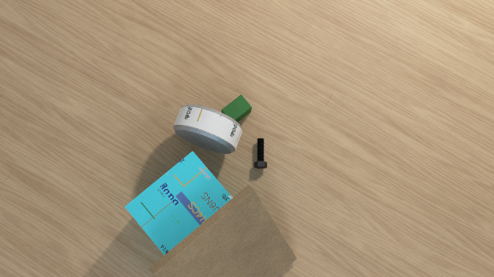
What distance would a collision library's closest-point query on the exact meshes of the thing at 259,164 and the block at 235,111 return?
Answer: 3.6 centimeters.
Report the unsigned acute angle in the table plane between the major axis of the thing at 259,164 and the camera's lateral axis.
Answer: 90 degrees.
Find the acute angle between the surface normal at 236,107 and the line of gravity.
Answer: 0 degrees.
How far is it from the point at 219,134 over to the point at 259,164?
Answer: 8.8 centimeters.
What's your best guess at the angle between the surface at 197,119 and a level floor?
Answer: 17 degrees.
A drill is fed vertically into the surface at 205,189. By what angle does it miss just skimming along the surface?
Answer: 90 degrees.
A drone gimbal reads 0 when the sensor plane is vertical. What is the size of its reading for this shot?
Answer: 76 degrees.
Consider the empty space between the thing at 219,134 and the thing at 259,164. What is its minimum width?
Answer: 3.0 centimeters.
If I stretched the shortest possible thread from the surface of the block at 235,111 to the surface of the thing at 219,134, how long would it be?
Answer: 0.7 centimeters.
